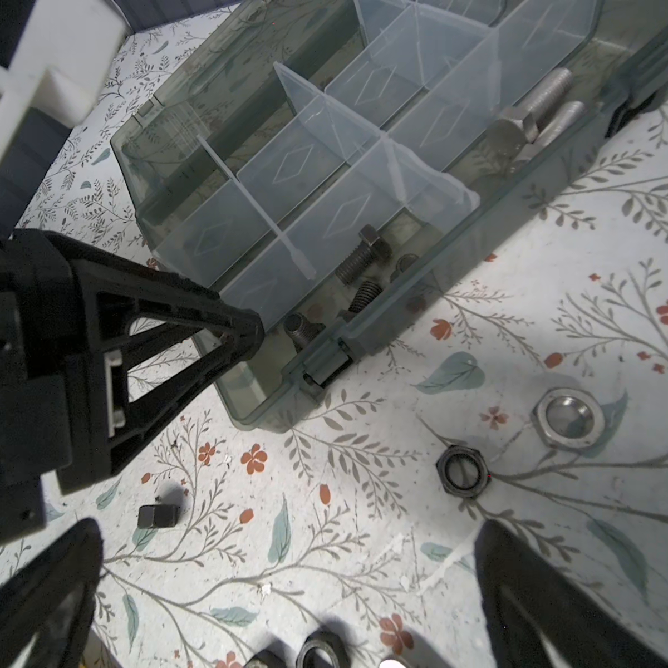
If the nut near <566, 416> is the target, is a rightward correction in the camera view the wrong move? no
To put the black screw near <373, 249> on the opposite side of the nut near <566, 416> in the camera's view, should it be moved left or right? right
